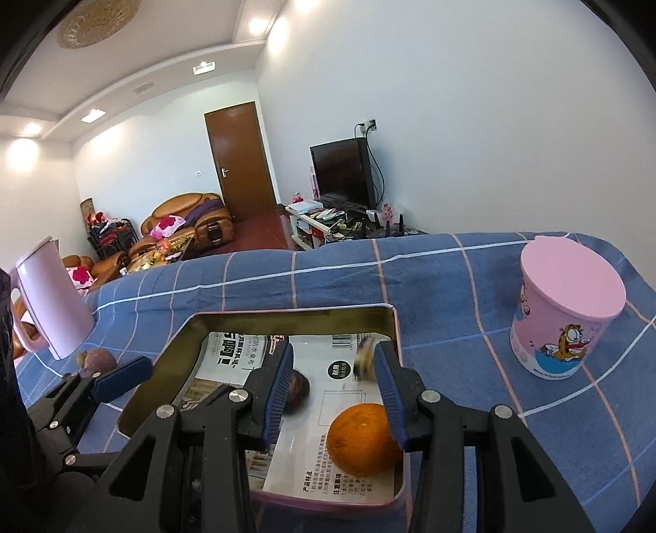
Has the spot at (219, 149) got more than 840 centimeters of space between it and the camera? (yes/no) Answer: No
